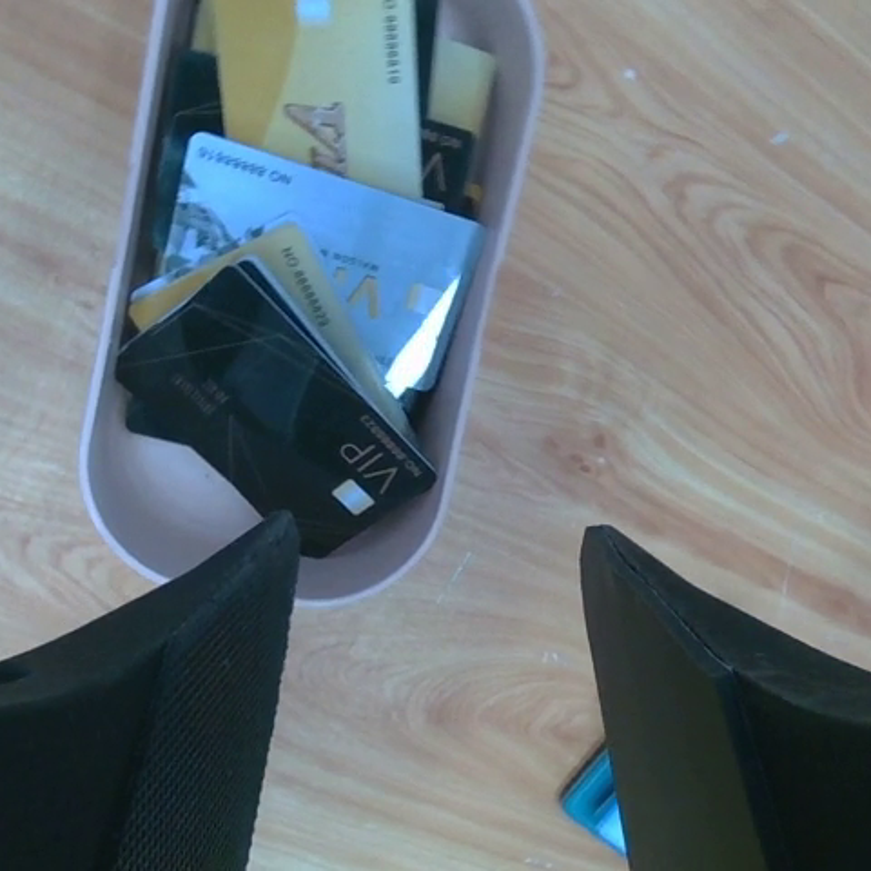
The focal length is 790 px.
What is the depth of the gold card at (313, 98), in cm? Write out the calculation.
Real size ≈ 5.5 cm
Edge pixels: (220, 98), (420, 98)
Apparent size = 420 - 220 = 200 px
Distance = focal length · real size / apparent size = 790 · 5.5 / 200 = 21.7 cm
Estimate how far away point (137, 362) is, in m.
0.23
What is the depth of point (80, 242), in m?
0.23
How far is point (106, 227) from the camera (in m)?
0.23
